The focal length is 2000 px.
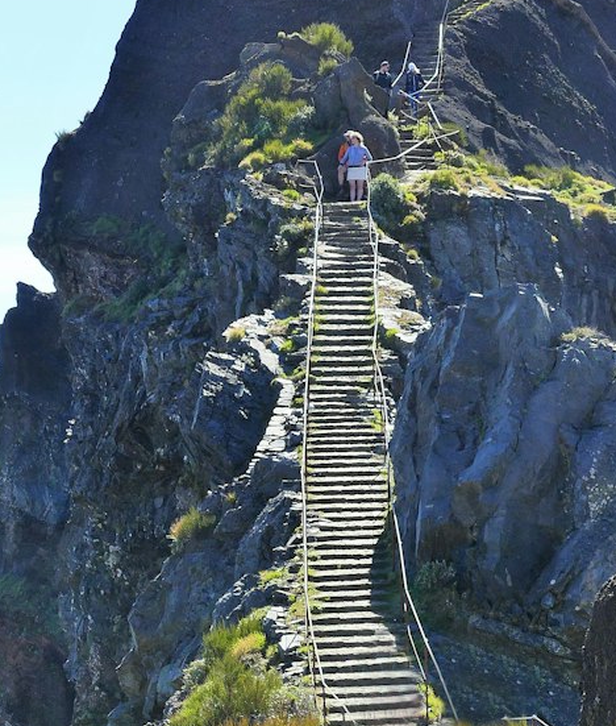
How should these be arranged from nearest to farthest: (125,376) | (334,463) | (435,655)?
(435,655) → (334,463) → (125,376)

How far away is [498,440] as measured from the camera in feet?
73.0

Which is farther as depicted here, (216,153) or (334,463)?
(216,153)

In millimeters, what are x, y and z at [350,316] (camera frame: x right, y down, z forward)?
(610, -656, 28511)

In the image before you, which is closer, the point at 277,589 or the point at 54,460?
the point at 277,589

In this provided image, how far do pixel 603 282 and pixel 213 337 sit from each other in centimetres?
702

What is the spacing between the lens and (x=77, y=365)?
145ft

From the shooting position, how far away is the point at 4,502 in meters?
59.2

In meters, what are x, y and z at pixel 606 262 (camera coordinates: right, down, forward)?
(5.29, -1.78, 35.30)

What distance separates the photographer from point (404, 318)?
28.5 metres

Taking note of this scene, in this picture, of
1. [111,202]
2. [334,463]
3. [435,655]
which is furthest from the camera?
[111,202]

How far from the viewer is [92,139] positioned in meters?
50.0

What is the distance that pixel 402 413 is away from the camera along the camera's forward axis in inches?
951

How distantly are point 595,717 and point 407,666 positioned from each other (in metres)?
5.65

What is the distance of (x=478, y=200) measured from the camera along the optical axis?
109ft

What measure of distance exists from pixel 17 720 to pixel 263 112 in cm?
2266

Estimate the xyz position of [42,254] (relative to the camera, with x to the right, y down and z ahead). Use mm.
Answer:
(-6529, -2664, 49994)

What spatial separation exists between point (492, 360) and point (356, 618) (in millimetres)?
4075

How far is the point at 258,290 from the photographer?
3174 cm

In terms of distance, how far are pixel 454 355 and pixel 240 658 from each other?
5477mm

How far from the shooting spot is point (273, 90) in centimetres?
3932

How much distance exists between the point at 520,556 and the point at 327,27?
2461 cm

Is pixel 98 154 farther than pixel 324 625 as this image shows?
Yes
